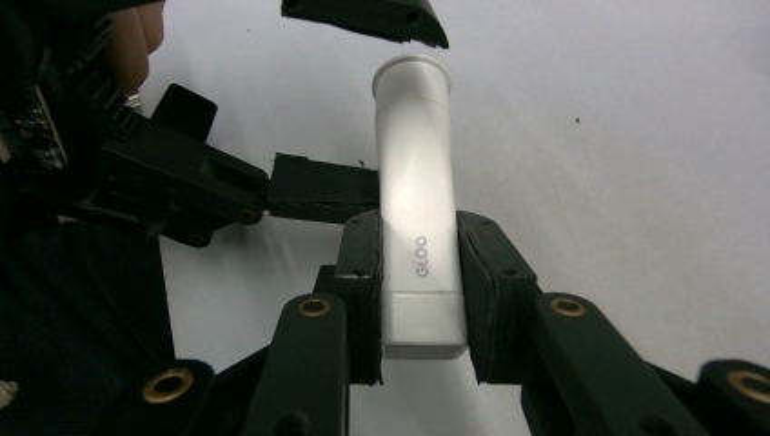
Query: Guess how far the white tube is from the lens. [meters] Round it. Digits only.
Result: 0.08
